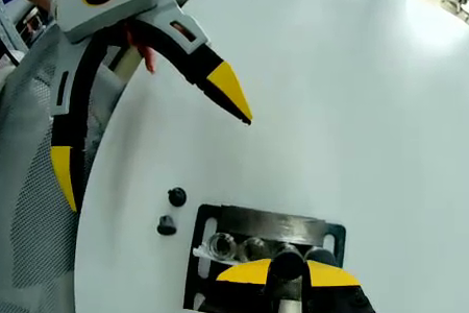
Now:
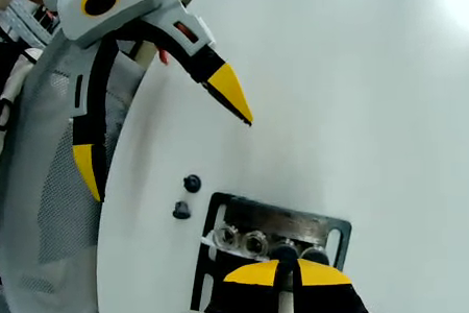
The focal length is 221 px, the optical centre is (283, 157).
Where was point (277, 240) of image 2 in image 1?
[277, 245]
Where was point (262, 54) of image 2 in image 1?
[244, 68]
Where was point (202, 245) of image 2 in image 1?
[192, 259]
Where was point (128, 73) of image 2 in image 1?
[109, 85]
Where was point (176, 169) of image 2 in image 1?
[160, 182]
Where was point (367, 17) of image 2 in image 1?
[342, 33]
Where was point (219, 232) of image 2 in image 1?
[211, 242]
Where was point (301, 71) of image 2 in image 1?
[283, 83]
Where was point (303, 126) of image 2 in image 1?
[289, 135]
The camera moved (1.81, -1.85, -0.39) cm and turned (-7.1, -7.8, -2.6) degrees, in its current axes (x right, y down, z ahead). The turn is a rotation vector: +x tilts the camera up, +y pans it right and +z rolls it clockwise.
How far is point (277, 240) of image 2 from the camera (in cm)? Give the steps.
Match in image 1: (277, 245)
Lens distortion: too large to triangulate
Depth ≈ 15.9 cm
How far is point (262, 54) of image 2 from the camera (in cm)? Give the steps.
Match in image 1: (244, 68)
Lens distortion: too large to triangulate
Depth ≈ 25.6 cm
